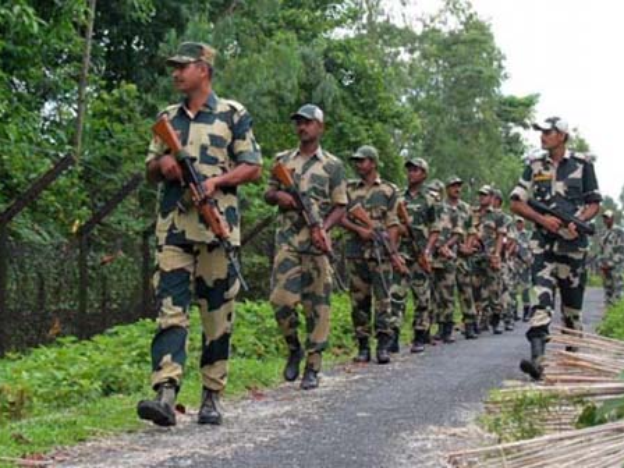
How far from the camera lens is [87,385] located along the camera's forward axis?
7.41m

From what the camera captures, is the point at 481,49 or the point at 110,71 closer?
the point at 110,71

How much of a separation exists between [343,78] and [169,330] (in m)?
18.0

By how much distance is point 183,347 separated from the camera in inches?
236

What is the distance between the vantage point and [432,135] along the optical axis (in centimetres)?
4536

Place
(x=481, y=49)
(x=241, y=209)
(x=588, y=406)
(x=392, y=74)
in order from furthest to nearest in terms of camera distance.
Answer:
(x=481, y=49), (x=392, y=74), (x=241, y=209), (x=588, y=406)

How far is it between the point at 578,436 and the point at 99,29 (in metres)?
18.1

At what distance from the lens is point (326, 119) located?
22.9 m

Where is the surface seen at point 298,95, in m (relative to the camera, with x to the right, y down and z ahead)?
(-0.25, -2.65, 21.44)

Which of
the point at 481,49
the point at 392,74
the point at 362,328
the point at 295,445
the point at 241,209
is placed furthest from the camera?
the point at 481,49

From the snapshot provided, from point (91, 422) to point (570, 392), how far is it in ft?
8.92

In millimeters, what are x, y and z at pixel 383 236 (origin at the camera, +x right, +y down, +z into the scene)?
(664, 19, 10417)

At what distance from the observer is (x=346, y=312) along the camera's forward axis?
582 inches

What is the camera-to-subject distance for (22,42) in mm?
13170

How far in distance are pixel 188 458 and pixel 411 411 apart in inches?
84.6

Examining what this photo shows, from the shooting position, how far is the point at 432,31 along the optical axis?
1716 inches

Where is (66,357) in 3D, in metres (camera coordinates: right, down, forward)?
(-1.86, 0.93, 8.47)

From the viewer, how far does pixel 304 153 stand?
847 cm

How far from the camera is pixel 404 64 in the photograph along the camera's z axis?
41524 millimetres

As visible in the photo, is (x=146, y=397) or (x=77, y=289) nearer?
(x=146, y=397)

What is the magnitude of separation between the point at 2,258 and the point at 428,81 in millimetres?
36911

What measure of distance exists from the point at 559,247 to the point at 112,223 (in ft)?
20.0

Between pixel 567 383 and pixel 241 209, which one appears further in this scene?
pixel 241 209
